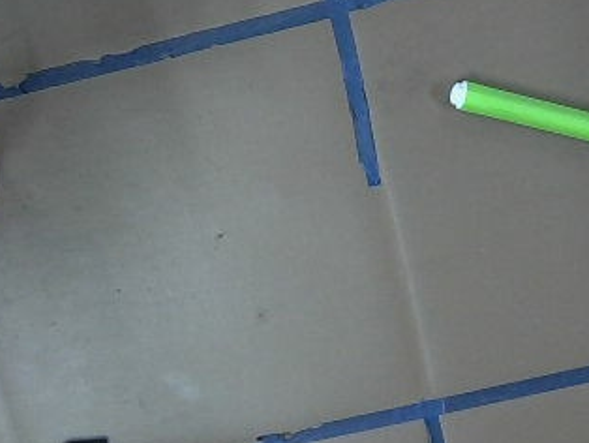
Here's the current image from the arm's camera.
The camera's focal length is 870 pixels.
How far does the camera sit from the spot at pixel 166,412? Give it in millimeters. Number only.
527
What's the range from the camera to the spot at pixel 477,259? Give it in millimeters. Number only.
494
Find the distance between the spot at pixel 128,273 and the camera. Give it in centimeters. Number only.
50.5
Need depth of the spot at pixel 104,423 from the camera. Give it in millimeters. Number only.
530
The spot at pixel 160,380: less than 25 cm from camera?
nope
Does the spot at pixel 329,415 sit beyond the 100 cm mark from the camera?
nope
